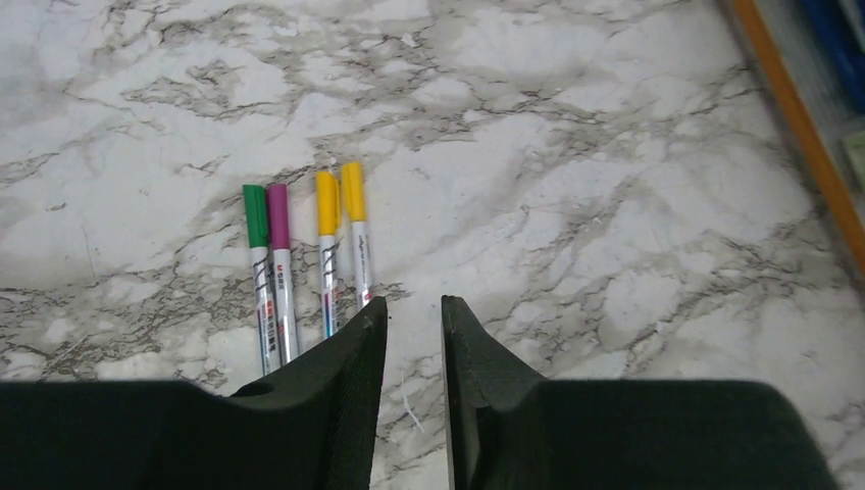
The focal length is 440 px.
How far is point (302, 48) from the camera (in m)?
0.306
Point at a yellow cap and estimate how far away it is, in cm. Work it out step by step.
Position in the image: (352, 179)
Opposite edges: (350, 163), (356, 221)
Size in pixels = √((356 − 350)² + (221 − 163)²) = 58 px
True size ≈ 3.8 cm
Depth = focal length × true size ÷ size in pixels = 440 × 3.8 ÷ 58 = 28.8 cm
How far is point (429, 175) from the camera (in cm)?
30.9
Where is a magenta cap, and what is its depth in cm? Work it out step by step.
Position in the image: (277, 191)
Opposite edges: (276, 184), (279, 248)
Size in pixels = √((279 − 276)² + (248 − 184)²) = 64 px
True size ≈ 4.0 cm
Depth = focal length × true size ÷ size in pixels = 440 × 4.0 ÷ 64 = 27.5 cm
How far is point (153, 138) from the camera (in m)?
0.276
